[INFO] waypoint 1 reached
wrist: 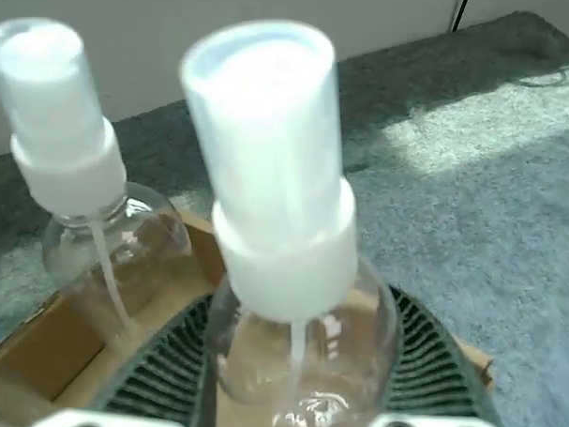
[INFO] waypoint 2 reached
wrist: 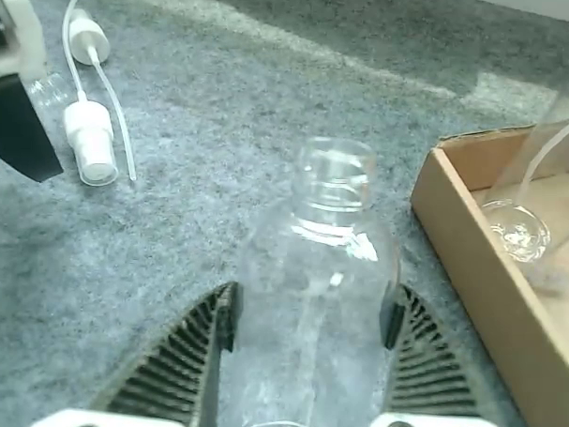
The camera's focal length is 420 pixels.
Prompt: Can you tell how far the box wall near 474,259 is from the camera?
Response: 0.173 m from the camera.

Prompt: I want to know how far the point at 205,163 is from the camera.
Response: About 0.231 m.

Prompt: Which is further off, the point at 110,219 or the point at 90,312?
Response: The point at 110,219 is more distant.

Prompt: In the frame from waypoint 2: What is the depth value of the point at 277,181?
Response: The camera is 0.227 m from the point at 277,181.

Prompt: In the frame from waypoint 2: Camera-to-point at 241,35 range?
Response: It's about 0.303 m away.

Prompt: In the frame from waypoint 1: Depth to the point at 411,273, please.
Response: Depth: 0.213 m.

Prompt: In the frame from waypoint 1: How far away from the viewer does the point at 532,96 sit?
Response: Roughly 0.302 m.

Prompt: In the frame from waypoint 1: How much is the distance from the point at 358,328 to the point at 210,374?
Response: About 0.033 m, straight-line.

